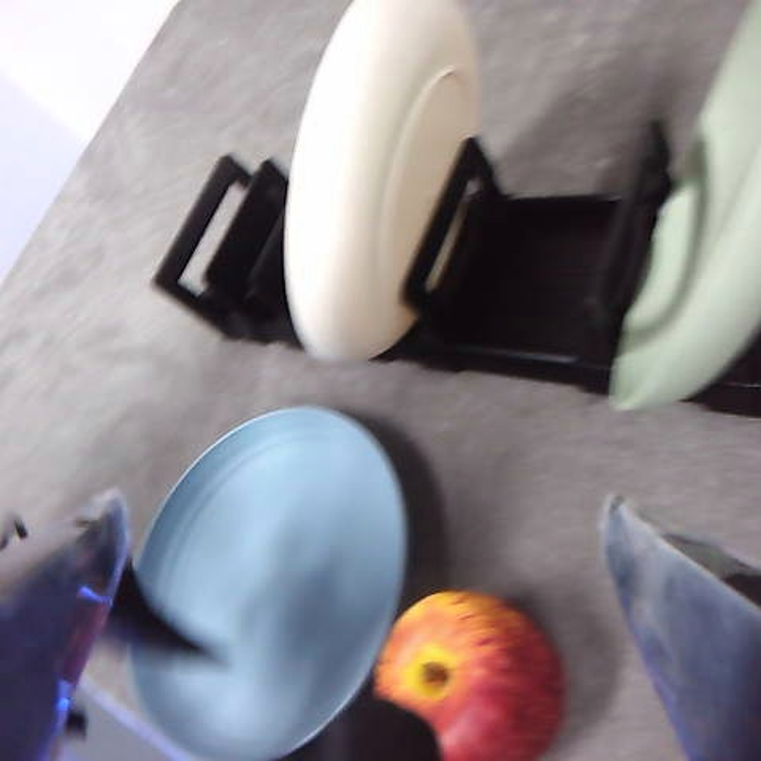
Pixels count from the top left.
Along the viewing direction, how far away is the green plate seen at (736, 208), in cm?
20 centimeters.

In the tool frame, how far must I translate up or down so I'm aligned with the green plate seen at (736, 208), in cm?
4 centimeters up.

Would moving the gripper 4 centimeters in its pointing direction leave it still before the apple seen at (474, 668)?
Yes.

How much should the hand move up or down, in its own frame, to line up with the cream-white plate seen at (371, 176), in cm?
4 centimeters up.

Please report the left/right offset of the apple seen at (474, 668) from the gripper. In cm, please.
4 centimeters right.

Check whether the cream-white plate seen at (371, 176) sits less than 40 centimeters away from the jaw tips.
Yes.

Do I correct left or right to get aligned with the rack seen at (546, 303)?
Right.

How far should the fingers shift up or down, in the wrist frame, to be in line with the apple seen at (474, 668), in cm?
13 centimeters down.

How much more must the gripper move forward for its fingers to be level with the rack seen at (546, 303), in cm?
28 centimeters.

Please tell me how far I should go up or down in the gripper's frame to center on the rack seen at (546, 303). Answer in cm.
3 centimeters down.

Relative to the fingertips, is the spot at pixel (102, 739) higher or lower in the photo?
Lower.

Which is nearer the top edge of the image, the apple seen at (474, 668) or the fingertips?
The fingertips.

